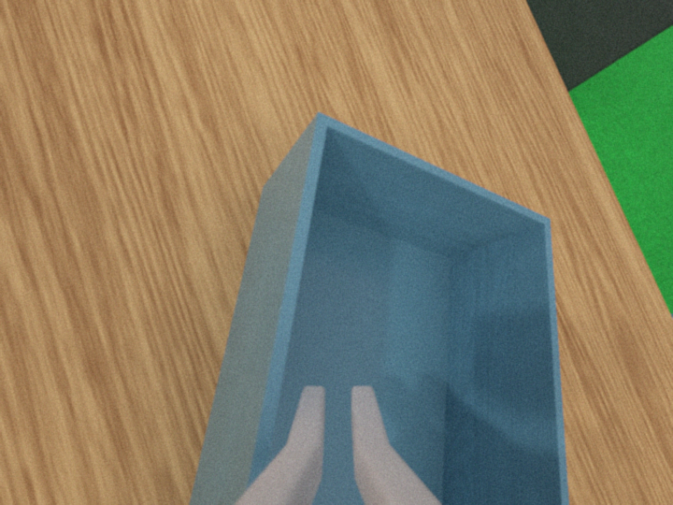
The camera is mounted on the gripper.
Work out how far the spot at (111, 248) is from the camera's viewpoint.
15.9 cm or so.
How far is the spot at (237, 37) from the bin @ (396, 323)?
approx 17.5 cm
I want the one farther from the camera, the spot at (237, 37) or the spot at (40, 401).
The spot at (237, 37) is farther.
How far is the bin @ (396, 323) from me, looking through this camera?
I'd estimate 20.9 cm.
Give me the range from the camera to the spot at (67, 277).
Somewhere near 15.0 cm.
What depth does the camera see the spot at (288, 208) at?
It's 14.0 cm away.
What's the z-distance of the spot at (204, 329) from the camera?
Depth: 16.7 cm.
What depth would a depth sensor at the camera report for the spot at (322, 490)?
The depth is 16.8 cm.
